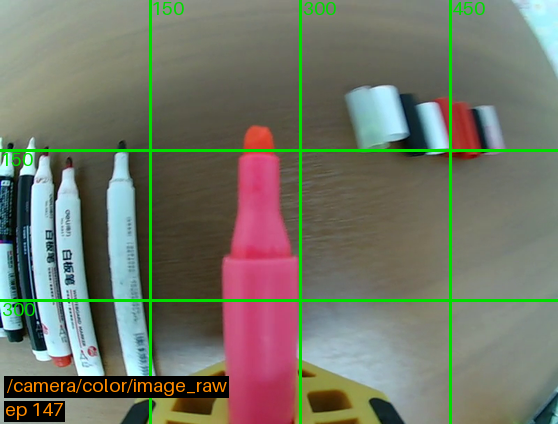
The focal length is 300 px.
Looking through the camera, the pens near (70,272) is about 12.4 cm away.
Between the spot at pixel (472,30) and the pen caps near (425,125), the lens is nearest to the pen caps near (425,125).
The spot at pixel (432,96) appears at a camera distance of 16.7 cm.
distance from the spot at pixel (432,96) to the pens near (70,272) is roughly 25.0 cm
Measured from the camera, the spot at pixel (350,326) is 14.7 cm away.
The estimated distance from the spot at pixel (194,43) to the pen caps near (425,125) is 15.3 cm.
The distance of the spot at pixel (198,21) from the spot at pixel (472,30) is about 26.5 cm.
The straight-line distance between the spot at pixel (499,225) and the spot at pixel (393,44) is 15.4 cm.
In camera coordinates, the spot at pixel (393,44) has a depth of 16.9 cm.
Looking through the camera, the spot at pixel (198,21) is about 16.0 cm away.
